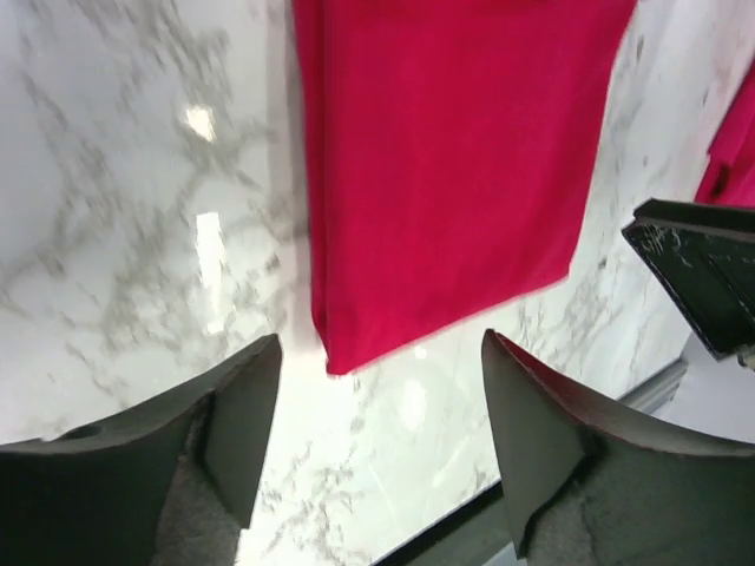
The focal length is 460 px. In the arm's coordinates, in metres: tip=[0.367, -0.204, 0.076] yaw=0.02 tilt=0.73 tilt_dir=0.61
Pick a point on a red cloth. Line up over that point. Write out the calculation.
Red cloth: pixel (454, 111)
Spot straight below the gripper: (287, 269)
Offset right in the image ≈ 0.074 m
Offset up in the image ≈ 0.059 m
Image right, in the arm's axes = (cos(yaw), sin(yaw)) = (cos(0.02), sin(0.02)) = (1.000, 0.020)
Image up, in the arm's axes = (-sin(yaw), cos(yaw)) = (-0.020, 1.000)
Move = offset right × image right + offset up × image up = 0.074 × (1.000, 0.020) + 0.059 × (-0.020, 1.000) = (0.073, 0.060) m
Target = tip + move = (0.367, -0.204) + (0.073, 0.060) = (0.440, -0.144) m
Distance to move = √(0.073² + 0.060²) = 0.094 m
Lined up before the move (within 0.02 m)? 0.094 ≥ 0.02, so no
